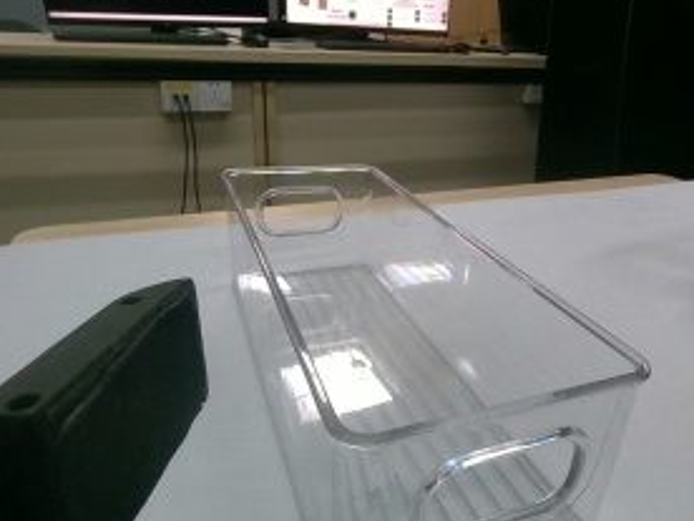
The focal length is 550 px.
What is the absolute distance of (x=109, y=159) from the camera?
1407 mm

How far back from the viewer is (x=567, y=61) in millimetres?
1412

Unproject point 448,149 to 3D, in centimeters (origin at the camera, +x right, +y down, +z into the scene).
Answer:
(34.6, -37.2, 181.0)

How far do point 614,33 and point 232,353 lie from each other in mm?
1519

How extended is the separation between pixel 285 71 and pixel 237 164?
0.444 meters

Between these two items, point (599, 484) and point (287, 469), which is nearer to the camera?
point (599, 484)

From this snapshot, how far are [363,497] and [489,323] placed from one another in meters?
0.120

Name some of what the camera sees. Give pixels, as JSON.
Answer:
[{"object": "clear plastic bin", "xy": [423, 351]}]

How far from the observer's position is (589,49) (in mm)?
1412

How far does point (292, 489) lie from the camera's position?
0.208m

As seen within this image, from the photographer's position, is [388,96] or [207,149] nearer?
[207,149]

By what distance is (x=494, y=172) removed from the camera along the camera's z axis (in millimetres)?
1915

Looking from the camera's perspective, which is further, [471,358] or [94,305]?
[94,305]

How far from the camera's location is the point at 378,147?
1.701m

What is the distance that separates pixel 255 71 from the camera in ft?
3.696

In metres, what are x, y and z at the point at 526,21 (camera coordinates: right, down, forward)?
(0.730, -0.968, 2.139)

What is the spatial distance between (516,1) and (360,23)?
0.781 meters

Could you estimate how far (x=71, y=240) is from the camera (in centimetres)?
43.2
